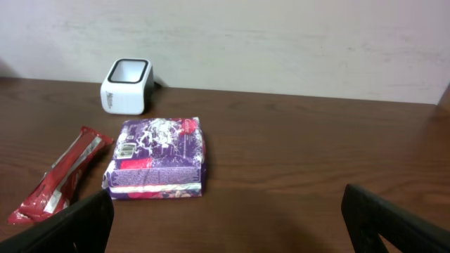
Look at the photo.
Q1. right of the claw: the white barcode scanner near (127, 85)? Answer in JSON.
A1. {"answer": false}

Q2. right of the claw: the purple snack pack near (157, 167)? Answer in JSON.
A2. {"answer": false}

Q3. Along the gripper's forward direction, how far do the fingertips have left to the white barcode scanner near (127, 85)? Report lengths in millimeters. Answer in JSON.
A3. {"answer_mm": 374}

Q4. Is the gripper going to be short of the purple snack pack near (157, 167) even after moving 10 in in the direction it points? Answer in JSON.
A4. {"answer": false}

